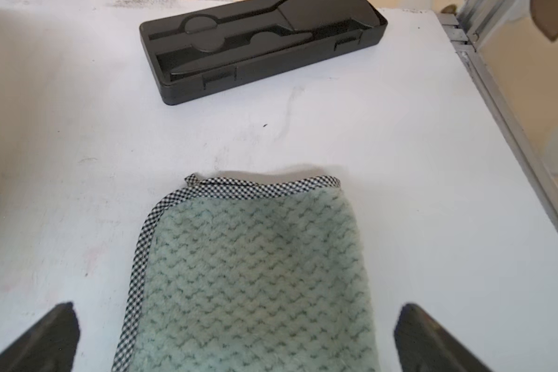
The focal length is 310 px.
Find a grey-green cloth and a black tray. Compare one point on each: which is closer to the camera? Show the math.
Grey-green cloth: at (247, 299), depth ~ 19.2 cm
Black tray: at (267, 36), depth ~ 30.3 cm
Compare the depths: 19.2 < 30.3
Answer: grey-green cloth
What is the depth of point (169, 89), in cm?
26.2
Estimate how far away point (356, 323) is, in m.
0.19
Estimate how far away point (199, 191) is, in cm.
23.0
